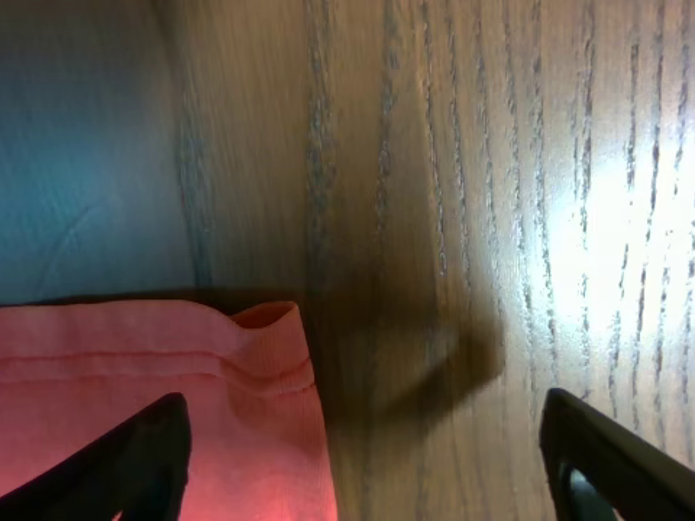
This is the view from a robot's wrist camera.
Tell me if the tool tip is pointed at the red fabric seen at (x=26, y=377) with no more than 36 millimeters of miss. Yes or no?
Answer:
no
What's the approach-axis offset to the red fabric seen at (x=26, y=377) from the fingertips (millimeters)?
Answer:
18 millimeters
